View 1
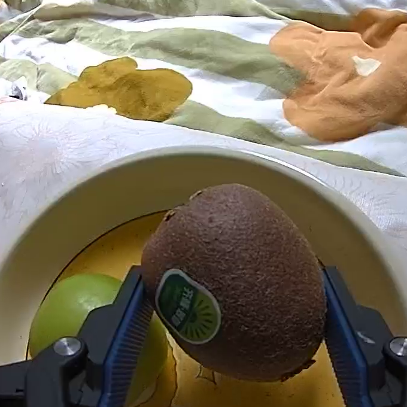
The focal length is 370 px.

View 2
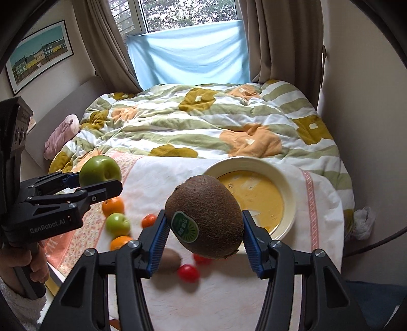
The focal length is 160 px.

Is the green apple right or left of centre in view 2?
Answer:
left
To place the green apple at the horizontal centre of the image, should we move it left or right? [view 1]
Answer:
right
